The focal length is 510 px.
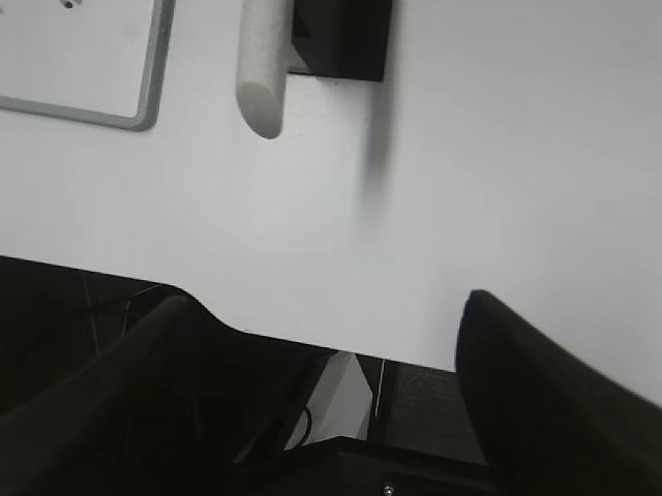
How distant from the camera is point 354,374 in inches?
35.11

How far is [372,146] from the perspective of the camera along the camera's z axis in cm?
34.4

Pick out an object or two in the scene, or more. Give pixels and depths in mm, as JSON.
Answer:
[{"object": "stand", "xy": [341, 35], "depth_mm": 329}]

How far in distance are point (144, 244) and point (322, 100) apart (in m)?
0.165

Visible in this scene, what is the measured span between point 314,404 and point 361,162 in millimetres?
531

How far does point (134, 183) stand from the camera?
37.0 cm

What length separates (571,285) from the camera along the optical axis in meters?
0.327

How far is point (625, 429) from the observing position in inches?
2.63

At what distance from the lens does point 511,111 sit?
0.330m

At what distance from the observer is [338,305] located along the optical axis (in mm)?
349

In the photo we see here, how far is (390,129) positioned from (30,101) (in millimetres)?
265

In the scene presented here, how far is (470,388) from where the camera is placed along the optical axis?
0.365 feet

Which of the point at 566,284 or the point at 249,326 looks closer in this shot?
the point at 566,284

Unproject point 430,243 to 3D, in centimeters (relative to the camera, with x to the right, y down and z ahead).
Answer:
(6.5, 1.0, 33.9)

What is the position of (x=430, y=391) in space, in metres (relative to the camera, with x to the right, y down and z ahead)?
(0.194, 0.323, 1.014)

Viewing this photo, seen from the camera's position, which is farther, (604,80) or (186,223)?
(186,223)

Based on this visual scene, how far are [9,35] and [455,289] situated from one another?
0.372 metres

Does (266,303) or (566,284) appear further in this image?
(266,303)
